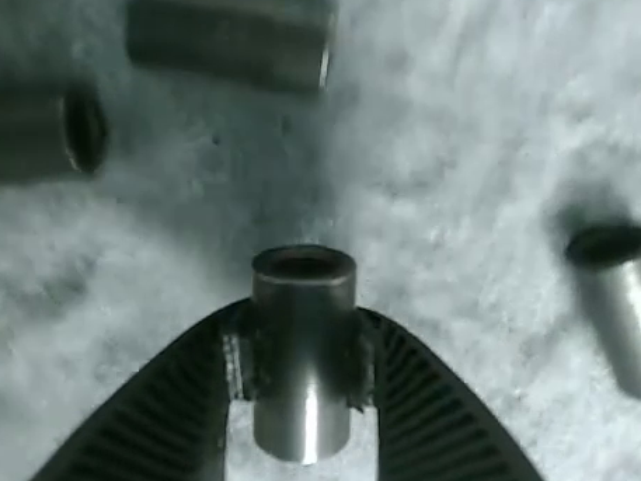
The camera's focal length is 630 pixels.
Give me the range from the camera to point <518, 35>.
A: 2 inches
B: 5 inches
B: 5 inches
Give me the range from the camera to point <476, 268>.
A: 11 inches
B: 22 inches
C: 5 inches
C: 5 inches
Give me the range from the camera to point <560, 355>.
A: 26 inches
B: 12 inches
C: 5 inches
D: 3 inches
C: 5 inches
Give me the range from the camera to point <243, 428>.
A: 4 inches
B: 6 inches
B: 6 inches
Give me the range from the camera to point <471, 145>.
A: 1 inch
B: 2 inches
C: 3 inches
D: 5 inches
D: 5 inches
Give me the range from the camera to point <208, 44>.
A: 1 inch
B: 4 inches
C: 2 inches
B: 4 inches
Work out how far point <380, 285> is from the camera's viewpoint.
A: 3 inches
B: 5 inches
B: 5 inches
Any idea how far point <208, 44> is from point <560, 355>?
4 inches.
